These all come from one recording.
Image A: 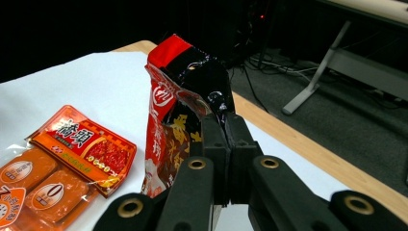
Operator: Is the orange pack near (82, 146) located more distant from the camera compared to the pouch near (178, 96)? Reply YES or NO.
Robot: YES.
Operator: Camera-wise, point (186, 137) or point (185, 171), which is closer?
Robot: Point (185, 171), it seems.
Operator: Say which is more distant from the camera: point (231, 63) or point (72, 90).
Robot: Farther: point (231, 63)
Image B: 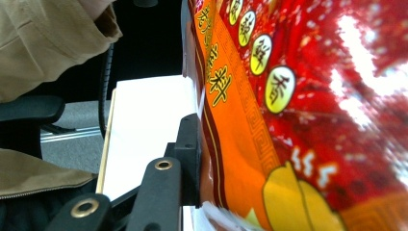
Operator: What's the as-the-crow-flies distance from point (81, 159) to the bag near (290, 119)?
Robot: Roughly 52.2 inches.
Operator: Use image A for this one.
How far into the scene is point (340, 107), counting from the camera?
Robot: I'd estimate 62.1 inches.
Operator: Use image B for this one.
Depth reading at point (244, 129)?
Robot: Depth: 2.7 inches.
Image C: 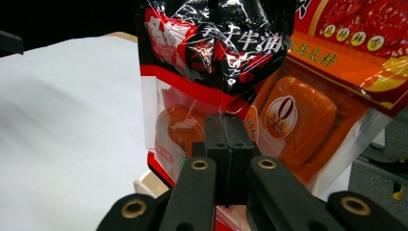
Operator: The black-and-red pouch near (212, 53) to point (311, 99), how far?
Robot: Somewhere around 3.7 inches.
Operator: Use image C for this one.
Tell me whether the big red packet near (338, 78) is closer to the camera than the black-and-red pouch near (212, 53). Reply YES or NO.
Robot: NO.
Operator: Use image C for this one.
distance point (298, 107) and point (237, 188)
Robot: Just about 4.2 inches.
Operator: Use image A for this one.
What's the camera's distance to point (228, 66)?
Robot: Its depth is about 69.3 inches.
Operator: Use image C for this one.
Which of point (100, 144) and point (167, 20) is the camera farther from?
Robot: That's point (100, 144).
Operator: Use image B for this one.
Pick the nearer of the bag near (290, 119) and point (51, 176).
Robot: The bag near (290, 119) is nearer the lens.
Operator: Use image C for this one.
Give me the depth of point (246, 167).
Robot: Close to 3.1 inches.
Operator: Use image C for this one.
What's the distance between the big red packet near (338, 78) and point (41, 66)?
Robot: That's roughly 23.7 inches.
